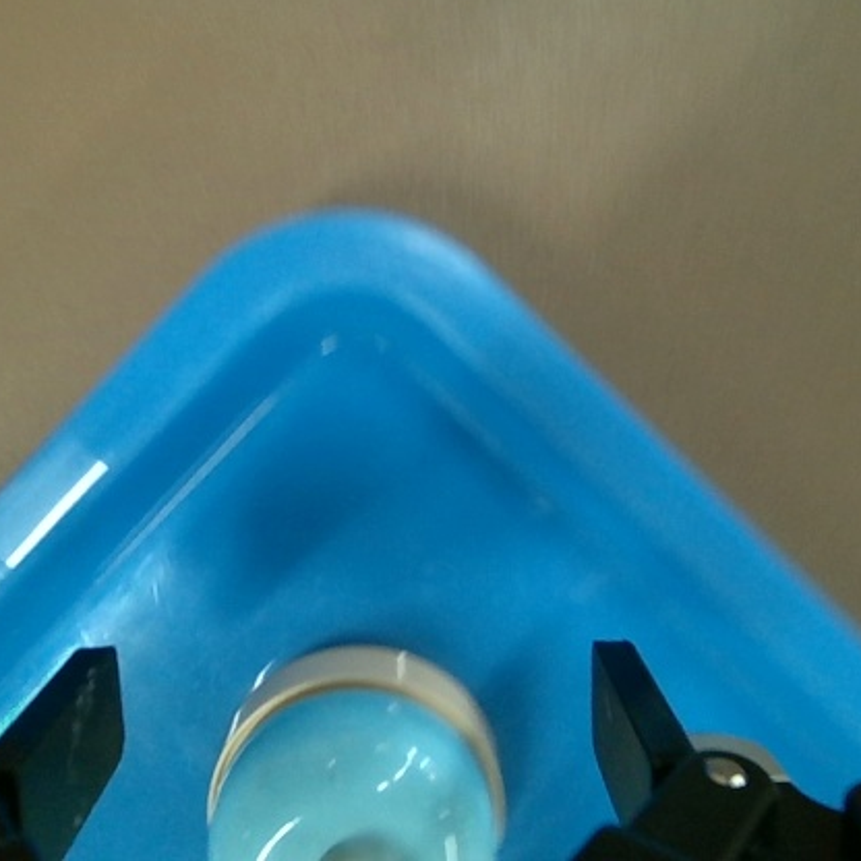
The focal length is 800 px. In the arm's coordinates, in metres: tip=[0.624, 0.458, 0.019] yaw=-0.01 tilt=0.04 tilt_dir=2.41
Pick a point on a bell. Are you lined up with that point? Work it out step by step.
Bell: at (354, 762)
Going straight down, the gripper lands at: (362, 624)
Error right in the picture ≈ 0.000 m
Error up in the picture ≈ -0.016 m
Picture right, in the arm's axes = (cos(yaw), sin(yaw)) = (cos(-0.01), sin(-0.01)) = (1.000, -0.010)
Picture up, in the arm's axes = (-sin(yaw), cos(yaw)) = (0.010, 1.000)
Move = error right × picture right + error up × picture up = 0.000 × (1.000, -0.010) + (-0.016) × (0.010, 1.000) = (0.000, -0.016) m
Goal = tip + move = (0.624, 0.458) + (0.000, -0.016) = (0.624, 0.442) m
Length of the move = √(0.000² + (-0.016)²) = 0.016 m
Lined up (within 0.02 m)? 0.016 < 0.02, so yes
